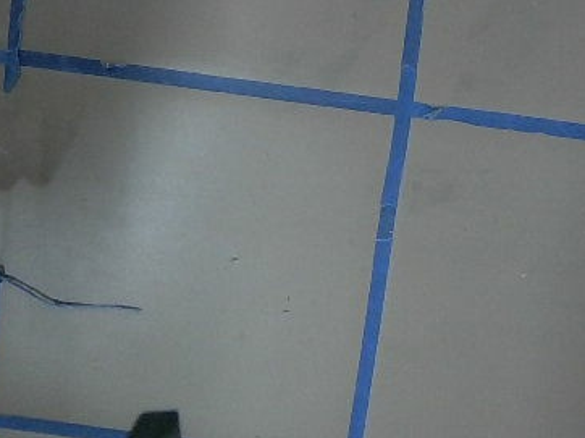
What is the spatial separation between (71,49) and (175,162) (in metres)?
0.09

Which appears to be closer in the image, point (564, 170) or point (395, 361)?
point (564, 170)

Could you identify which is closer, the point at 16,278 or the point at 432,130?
the point at 432,130

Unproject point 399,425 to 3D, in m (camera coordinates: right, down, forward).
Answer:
(0.071, 0.135, 0.500)

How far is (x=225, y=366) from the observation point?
1.649 feet

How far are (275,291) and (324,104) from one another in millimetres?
124

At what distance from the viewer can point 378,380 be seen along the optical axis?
49.6cm

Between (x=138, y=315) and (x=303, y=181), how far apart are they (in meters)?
0.14

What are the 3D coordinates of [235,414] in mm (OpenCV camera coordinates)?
(-37, 127, 509)

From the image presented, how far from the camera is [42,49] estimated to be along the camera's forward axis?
47.3cm

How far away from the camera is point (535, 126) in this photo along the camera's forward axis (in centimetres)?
45.5

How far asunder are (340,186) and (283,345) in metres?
0.11

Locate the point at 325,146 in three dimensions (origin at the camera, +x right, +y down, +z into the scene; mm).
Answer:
(21, -46, 469)

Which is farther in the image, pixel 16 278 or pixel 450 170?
pixel 16 278

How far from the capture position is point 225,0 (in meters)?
0.46

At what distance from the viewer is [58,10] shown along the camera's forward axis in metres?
0.47

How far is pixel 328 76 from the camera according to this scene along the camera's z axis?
460mm

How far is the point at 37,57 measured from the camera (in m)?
0.47

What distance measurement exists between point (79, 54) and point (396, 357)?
278 millimetres

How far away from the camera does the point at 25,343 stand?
512 millimetres
